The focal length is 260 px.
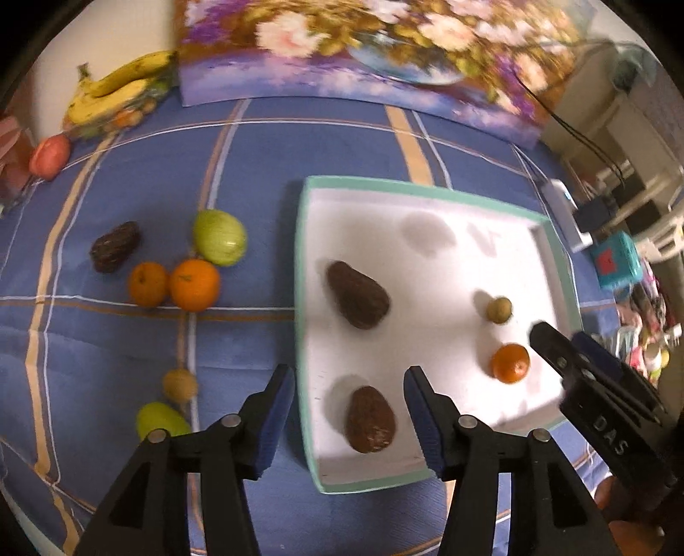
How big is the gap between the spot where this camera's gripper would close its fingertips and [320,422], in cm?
6.4

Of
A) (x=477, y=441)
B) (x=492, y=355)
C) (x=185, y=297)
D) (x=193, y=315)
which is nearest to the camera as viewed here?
(x=477, y=441)

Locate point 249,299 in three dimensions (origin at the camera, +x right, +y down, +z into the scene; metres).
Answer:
(-0.072, -0.001, 0.186)

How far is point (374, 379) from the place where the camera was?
183 millimetres

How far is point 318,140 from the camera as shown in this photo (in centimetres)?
24.2

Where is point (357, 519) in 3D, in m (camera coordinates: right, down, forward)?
(0.009, 0.165, 0.147)

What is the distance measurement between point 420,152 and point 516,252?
158 millimetres

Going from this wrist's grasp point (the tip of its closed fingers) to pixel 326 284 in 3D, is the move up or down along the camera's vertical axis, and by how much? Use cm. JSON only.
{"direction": "up", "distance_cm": 4.7}

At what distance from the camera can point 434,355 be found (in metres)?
0.195

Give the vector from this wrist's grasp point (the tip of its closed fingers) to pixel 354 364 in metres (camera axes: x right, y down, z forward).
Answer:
(0.006, 0.011, 0.053)

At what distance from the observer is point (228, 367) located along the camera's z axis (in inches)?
6.67

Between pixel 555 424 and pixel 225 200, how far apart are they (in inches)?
14.65

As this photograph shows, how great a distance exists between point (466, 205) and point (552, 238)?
13.1 cm

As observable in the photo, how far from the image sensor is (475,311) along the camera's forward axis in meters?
0.214

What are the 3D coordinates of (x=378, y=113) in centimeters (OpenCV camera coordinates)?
(4.3, -24.7, 28.1)

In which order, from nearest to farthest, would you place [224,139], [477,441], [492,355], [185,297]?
[477,441]
[185,297]
[492,355]
[224,139]

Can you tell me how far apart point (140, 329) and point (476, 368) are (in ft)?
0.917

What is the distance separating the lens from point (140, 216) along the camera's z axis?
18.6cm

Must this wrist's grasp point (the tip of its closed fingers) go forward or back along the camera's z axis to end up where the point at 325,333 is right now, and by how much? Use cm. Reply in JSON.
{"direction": "forward", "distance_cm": 5.5}

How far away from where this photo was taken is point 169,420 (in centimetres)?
12.7

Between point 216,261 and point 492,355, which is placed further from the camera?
point 492,355

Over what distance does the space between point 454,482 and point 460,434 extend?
158mm

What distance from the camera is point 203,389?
16.1 cm

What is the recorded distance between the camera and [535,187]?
1.007ft

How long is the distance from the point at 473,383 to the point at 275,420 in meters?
0.174

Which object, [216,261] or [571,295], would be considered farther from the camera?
[571,295]
